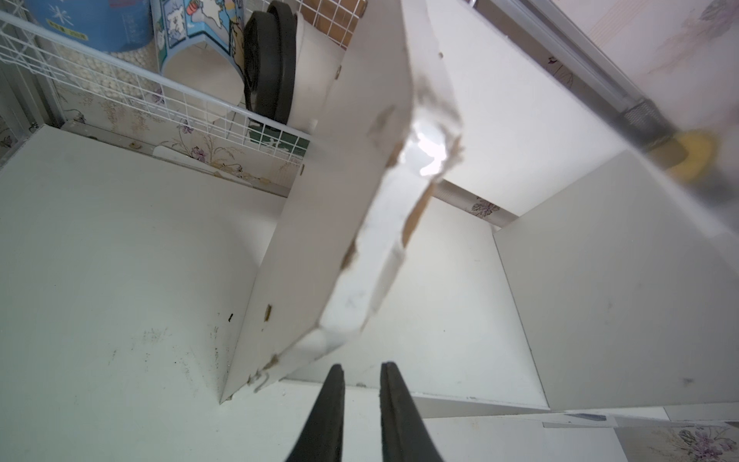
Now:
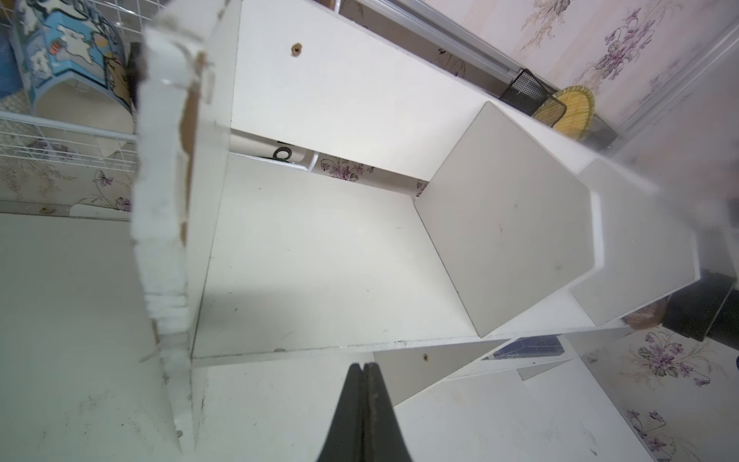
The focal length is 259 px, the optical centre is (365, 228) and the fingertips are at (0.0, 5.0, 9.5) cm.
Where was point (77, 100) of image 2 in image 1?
[196, 59]
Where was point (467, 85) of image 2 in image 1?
[610, 129]
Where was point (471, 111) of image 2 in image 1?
[603, 156]
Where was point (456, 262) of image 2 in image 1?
[534, 320]
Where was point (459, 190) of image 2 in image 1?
[557, 239]
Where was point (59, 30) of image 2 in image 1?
out of view
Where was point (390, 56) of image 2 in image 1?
[538, 84]
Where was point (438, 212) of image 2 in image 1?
[521, 255]
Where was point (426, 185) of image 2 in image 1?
[514, 219]
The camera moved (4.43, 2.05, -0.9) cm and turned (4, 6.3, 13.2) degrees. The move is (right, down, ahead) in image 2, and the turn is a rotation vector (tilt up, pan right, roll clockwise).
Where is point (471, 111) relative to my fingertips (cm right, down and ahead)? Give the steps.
In image 1: (603, 156)
Lens distortion: small
Corrected for the turn = (603, 156) rotated by (-4, -6.3, -13.2) degrees = (533, 136)
Disparity in x = 533 - 471 = 62 px
Pixels from centre = 533 - 365 = 168 px
Depth = (focal length * move right - pixels from centre * move ahead) / disparity = (259 * 4.43 - 168 * (-0.9)) / 62 = (1147.37 - (-151.2)) / 62 = 1298.57 / 62 = 20.9 cm
Right of the camera ~ 8.6 cm
Down from the camera ~ -8.9 cm
From the fingertips = (right, down, depth) - fingertips = (8.6, -8.9, 20.9) - (0.0, 5.0, 9.5) = (8.6, -13.9, 11.4) cm
Between the fingers? no
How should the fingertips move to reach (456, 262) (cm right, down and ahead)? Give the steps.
In image 1: (534, 320)
Lens distortion: small
Corrected for the turn = (534, 320) rotated by (-4, -6.3, -13.2) degrees = (517, 297)
Disparity in x = 517 - 456 = 61 px
Pixels from centre = 517 - 365 = 152 px
Depth = (focal length * move right - pixels from centre * move ahead) / disparity = (259 * 4.43 - 152 * (-0.9)) / 61 = (1147.37 - (-136.8)) / 61 = 1284.17 / 61 = 21.1 cm
Right of the camera ~ 7.4 cm
Down from the camera ~ 2.6 cm
From the fingertips = (right, down, depth) - fingertips = (7.4, 2.6, 21.1) - (0.0, 5.0, 9.5) = (7.4, -2.4, 11.6) cm
Between the fingers? no
